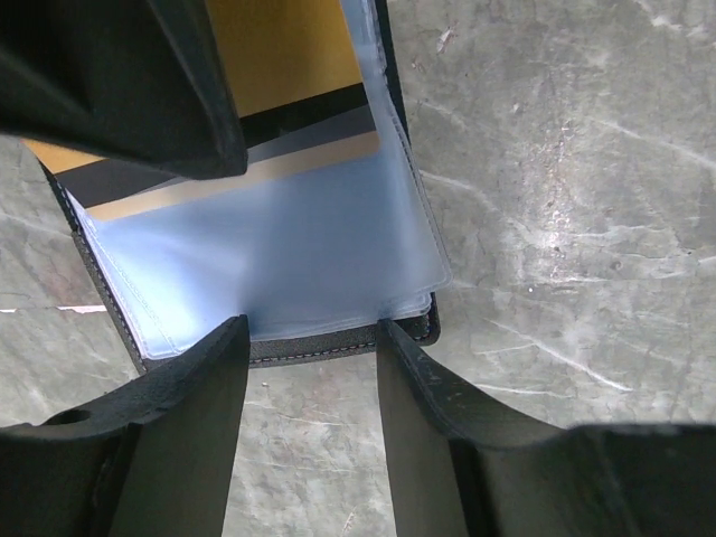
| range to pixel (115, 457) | 57 millimeters. |
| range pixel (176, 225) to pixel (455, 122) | 83 millimeters. |
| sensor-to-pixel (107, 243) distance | 141 millimeters. |
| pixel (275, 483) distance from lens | 188 millimeters. |
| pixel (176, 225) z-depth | 138 millimeters. |
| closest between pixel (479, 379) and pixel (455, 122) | Pixel (455, 122). |
